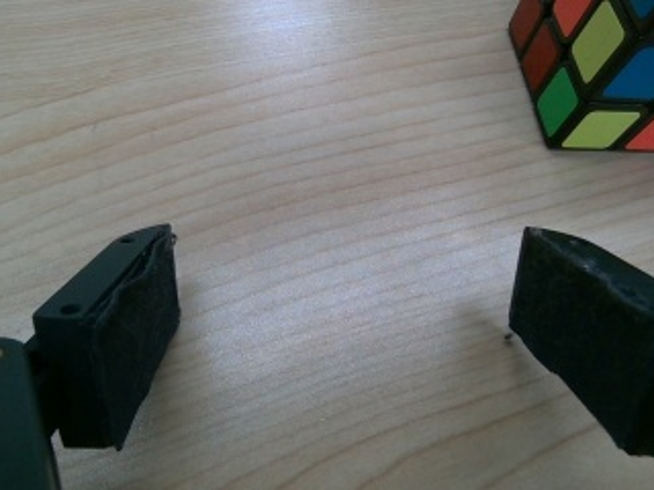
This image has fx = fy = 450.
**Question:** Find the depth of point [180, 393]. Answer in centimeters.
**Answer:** The camera is 9.3cm from point [180, 393].

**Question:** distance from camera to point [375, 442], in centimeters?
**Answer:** I'd say 9.2cm.

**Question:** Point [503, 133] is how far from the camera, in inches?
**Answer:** Maybe 5.3in.

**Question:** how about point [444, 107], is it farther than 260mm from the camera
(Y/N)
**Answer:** N.

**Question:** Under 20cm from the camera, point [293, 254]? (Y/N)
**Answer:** Y.

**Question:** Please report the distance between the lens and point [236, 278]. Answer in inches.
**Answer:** Maybe 4.2in.

